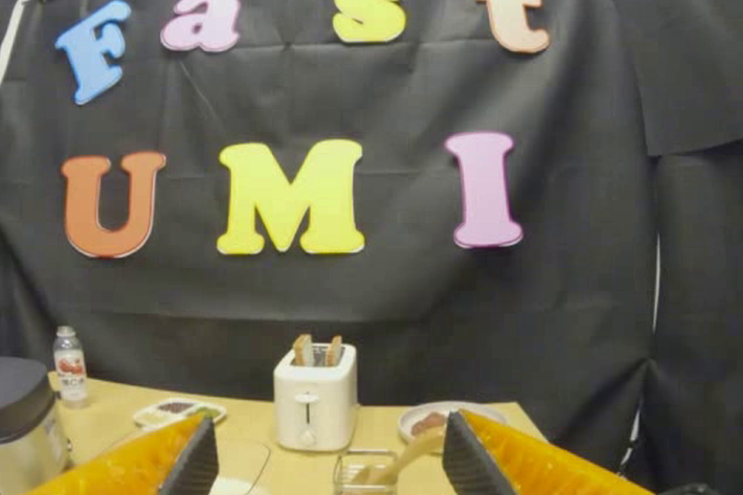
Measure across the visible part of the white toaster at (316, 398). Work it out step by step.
Physical span ≈ 13.3 cm
Opposite edges: (275, 400), (356, 397)
Span in the image = √((356 − 275)² + (400 − 397)²) = 81 px
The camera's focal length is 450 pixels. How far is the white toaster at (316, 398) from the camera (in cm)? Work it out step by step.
Distance from the camera = focal length × physical span ÷ span in the image = 450 × 13.3 ÷ 81 = 73.9 cm
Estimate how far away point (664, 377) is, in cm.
83.4
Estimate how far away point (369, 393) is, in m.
1.01
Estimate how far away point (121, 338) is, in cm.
108.4
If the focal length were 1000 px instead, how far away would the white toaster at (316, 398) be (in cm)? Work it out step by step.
Distance from the camera = focal length × physical span ÷ span in the image = 1000 × 13.3 ÷ 81 = 164.2 cm
